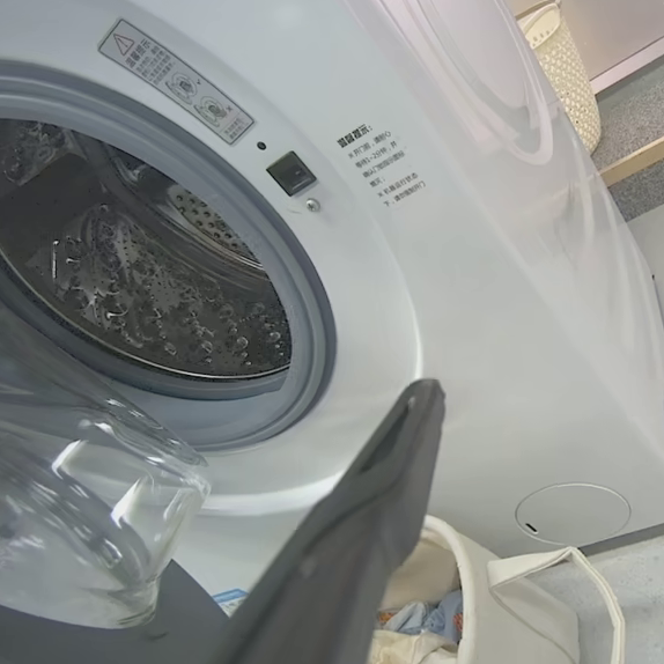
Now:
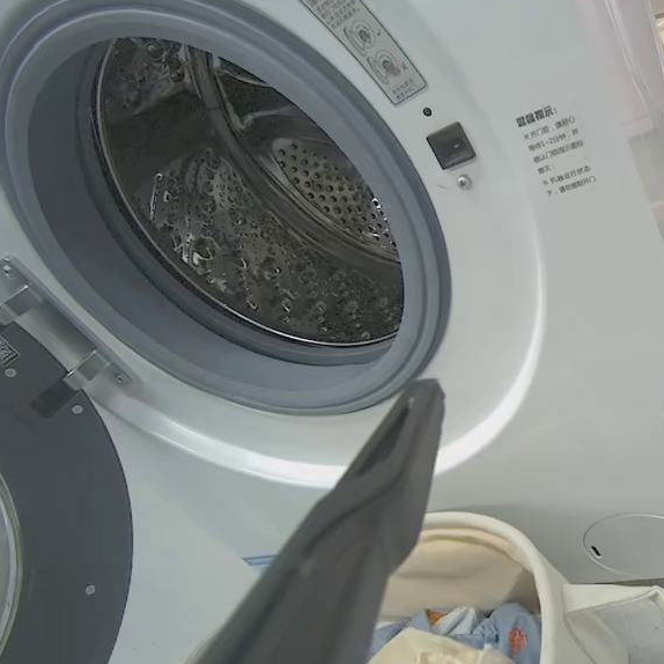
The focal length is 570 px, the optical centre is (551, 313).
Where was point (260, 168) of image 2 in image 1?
[162, 217]
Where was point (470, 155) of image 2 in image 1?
[311, 179]
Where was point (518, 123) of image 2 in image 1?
[340, 144]
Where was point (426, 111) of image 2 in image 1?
[260, 145]
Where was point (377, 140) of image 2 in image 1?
[223, 179]
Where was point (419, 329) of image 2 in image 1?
[310, 349]
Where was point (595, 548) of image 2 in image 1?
[530, 525]
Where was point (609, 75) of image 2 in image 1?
[411, 89]
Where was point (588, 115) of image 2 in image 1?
[400, 127]
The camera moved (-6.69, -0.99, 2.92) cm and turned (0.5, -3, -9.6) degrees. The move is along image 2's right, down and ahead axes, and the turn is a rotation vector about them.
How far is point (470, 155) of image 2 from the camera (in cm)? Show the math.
Match in image 1: (311, 179)
Lens distortion: small
Corrected for the turn = (311, 179) rotated by (-0.5, 3, 9.6) degrees = (370, 152)
Disparity in x = 370 − 470 = -100 px
Pixels from centre = 370 − 551 = -181 px
Depth = (focal length × move right − pixels from centre × move ahead) / disparity = (570 × (-6.69) − (-181) × 2.92) / (-100) = (-3813.3 − (-528.52)) / (-100) = -3284.78 / (-100) = 32.8 cm
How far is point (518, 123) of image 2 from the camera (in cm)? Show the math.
Match in image 1: (340, 144)
Lens distortion: small
Corrected for the turn = (340, 144) rotated by (-0.5, 3, 9.6) degrees = (404, 122)
Disparity in x = 404 − 518 = -114 px
Pixels from centre = 404 − 551 = -147 px
Depth = (focal length × move right − pixels from centre × move ahead) / disparity = (570 × (-6.69) − (-147) × 2.92) / (-114) = (-3813.3 − (-429.24)) / (-114) = -3384.06 / (-114) = 29.7 cm
